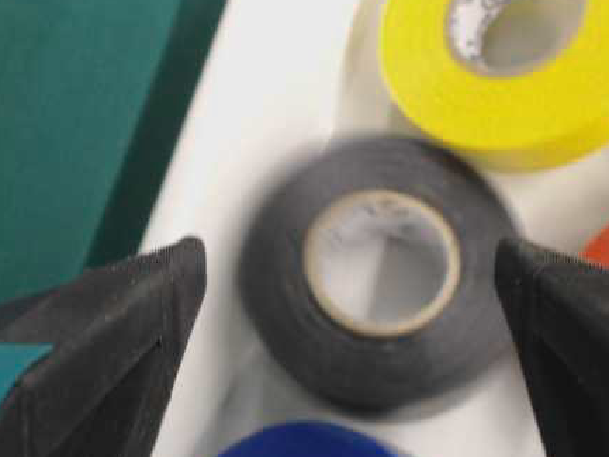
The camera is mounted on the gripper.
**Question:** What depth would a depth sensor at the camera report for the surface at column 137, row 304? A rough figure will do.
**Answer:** roughly 14 cm

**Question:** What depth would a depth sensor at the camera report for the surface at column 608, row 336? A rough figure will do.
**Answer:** roughly 11 cm

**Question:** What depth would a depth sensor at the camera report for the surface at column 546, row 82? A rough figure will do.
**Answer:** roughly 21 cm

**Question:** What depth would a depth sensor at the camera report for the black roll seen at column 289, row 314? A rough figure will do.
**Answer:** roughly 23 cm

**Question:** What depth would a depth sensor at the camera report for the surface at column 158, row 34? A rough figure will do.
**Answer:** roughly 27 cm

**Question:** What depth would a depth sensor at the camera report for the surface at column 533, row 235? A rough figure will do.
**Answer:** roughly 23 cm

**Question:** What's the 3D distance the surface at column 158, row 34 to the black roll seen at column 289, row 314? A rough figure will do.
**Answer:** roughly 10 cm

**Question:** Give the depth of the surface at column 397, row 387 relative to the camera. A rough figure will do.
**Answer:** roughly 22 cm

